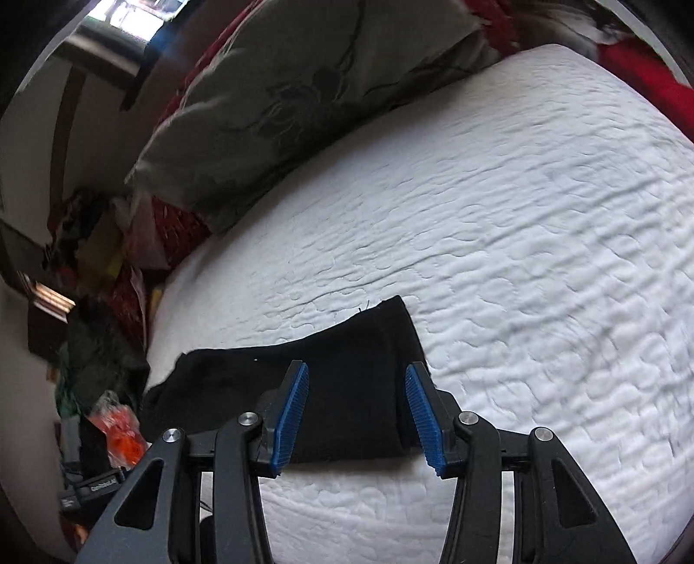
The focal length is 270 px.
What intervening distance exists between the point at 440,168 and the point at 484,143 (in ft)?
0.16

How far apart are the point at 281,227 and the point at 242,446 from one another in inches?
11.79

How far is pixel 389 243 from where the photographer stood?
21.2 centimetres

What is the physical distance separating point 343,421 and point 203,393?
0.730ft

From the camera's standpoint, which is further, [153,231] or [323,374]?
[153,231]

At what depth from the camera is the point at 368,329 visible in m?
0.19

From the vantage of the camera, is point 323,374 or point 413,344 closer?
point 413,344

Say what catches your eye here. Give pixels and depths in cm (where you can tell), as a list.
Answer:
- white quilted mattress [519, 226]: 14.8 cm
- grey flowered pillow [304, 96]: 27.8 cm
- pants [347, 382]: 18.1 cm
- orange bag [124, 430]

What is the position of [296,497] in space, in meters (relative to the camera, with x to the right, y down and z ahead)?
(-0.048, 0.170, 0.178)

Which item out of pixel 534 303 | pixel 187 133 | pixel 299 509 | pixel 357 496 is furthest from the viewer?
pixel 187 133

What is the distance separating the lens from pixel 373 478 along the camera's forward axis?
151mm

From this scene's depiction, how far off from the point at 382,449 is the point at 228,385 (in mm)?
197

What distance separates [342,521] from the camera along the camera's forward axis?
0.489 ft

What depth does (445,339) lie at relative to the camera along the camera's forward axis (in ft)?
0.51

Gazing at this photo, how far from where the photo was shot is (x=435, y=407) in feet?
0.26

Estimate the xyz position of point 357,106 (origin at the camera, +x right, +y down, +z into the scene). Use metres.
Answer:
(0.006, -0.265, 0.303)

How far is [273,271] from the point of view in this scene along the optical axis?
0.966ft

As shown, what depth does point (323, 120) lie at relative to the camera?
320 mm
